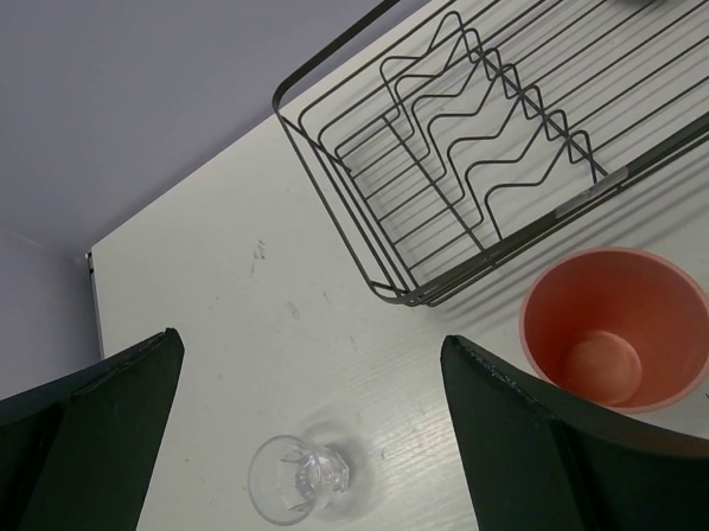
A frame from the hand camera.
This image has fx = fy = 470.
Q1. How far must the arm move sideways so the gripper is aligned with the dish rack at column 497, row 119?
1: 16.3 cm left
2: 16.3 cm right
A1. 2

Q2. Determine if the end effector, advanced 60 cm along its pointing direction, would still be short of the dish rack at column 497, row 119.
1: Yes
2: No
A2. 2

